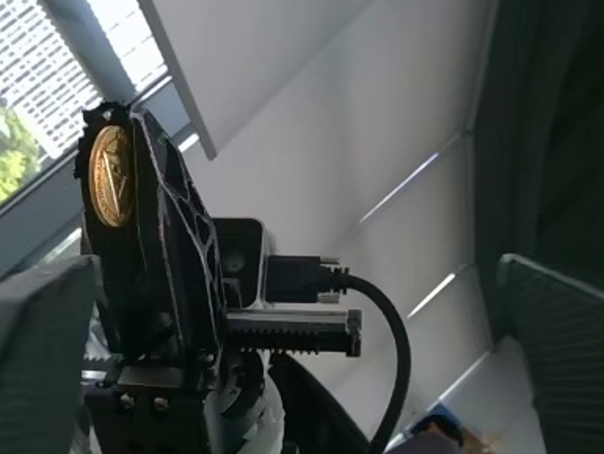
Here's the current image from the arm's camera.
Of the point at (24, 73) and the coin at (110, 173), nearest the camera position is the coin at (110, 173).
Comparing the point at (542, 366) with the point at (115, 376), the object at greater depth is the point at (115, 376).
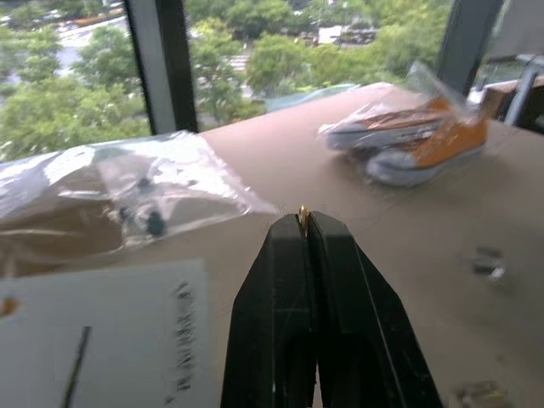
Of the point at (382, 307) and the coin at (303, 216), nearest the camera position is the point at (382, 307).
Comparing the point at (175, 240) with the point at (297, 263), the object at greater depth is the point at (175, 240).
